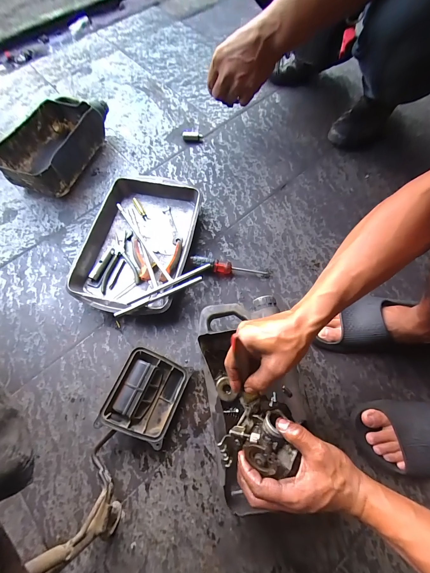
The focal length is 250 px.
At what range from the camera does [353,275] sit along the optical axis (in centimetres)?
30.8

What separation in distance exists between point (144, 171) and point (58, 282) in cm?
37.9

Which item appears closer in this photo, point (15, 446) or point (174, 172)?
point (15, 446)

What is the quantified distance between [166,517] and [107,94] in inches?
45.08

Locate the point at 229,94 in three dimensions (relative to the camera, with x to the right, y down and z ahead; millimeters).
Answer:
(27, -353, 459)

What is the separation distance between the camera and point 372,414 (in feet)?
1.485

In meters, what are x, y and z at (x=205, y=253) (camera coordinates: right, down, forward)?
(-0.024, -0.082, 0.613)

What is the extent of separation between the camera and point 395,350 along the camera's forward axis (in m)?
0.513

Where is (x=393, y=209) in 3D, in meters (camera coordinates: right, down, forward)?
(0.224, -0.097, 0.313)

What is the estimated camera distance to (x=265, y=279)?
0.580m

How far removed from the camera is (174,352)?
0.529m

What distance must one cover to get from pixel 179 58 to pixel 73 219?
0.680 metres

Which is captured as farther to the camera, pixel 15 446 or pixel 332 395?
pixel 332 395

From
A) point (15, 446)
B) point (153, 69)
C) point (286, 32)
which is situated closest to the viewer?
point (15, 446)

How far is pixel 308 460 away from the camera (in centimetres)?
29.5

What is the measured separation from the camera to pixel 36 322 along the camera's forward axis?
1.847 ft

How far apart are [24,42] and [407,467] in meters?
1.885

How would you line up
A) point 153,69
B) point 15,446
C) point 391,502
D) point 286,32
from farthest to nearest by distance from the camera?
point 153,69, point 286,32, point 391,502, point 15,446

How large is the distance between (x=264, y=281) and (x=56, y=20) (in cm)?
146.2

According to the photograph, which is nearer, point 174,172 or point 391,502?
point 391,502

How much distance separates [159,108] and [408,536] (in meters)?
1.051

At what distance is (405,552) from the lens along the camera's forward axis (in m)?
0.254

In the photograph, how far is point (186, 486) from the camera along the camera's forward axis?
445 millimetres
